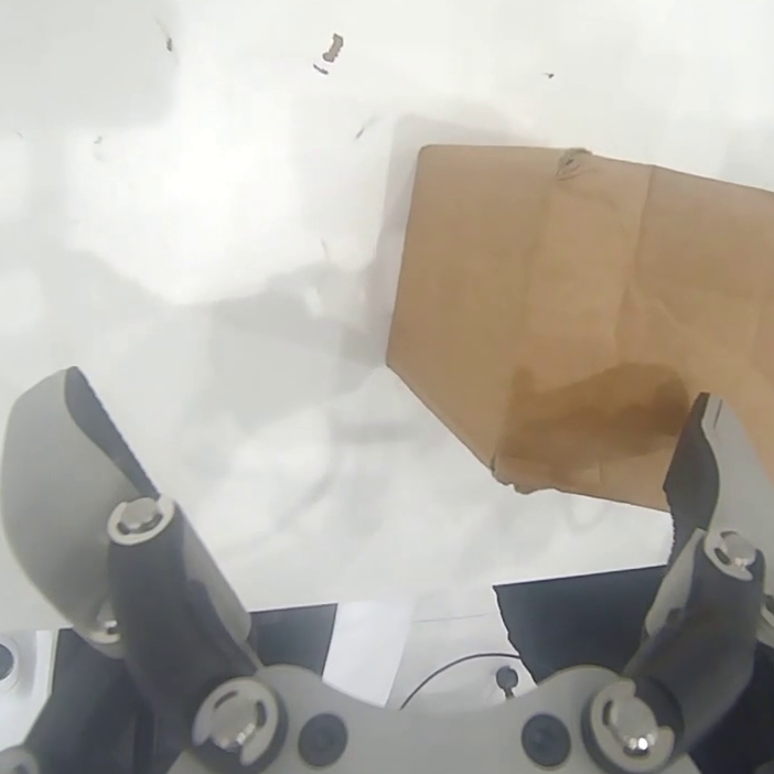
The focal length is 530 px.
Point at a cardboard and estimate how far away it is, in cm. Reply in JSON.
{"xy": [573, 296], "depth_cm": 11.2}
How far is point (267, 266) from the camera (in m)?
0.168
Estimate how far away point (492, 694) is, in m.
1.564
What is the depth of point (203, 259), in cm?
15.9
